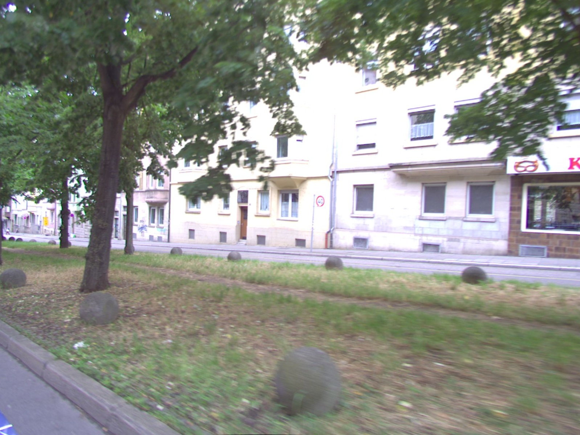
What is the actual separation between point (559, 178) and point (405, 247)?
255 inches

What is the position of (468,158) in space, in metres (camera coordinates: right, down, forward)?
(7.50, -2.40, 15.94)

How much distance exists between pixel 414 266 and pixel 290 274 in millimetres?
6891

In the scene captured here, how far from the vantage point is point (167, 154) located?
9690 millimetres

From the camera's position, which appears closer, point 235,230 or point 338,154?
point 338,154

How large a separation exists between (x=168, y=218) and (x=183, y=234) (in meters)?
2.70

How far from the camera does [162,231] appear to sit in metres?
31.3

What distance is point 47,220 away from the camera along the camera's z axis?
54.6m

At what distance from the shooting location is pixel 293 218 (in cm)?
2265

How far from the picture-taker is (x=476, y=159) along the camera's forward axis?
51.5ft

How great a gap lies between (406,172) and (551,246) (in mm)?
6221

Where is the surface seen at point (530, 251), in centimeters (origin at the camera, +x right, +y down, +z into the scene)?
(951, 132, 1519)

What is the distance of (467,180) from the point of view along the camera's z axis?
16626 mm

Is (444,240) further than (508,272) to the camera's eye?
Yes

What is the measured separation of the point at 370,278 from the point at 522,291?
278cm

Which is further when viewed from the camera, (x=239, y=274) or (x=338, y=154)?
(x=338, y=154)

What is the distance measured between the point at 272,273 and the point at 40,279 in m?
5.83

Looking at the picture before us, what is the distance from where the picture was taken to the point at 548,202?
48.5 ft

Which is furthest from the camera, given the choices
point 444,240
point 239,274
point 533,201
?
point 444,240

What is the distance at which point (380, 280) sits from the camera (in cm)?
815

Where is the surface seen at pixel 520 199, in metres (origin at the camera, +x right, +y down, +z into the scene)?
(9.27, -0.72, 15.41)

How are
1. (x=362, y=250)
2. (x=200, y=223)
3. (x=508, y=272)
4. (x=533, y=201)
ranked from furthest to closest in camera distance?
(x=200, y=223), (x=362, y=250), (x=533, y=201), (x=508, y=272)

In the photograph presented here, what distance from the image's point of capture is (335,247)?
67.0 ft
